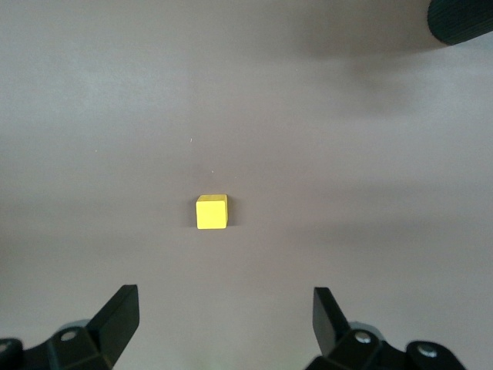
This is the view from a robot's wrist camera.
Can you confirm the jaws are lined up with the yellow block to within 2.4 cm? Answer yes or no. No
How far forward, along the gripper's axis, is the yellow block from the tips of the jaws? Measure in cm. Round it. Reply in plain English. 34 cm ahead.
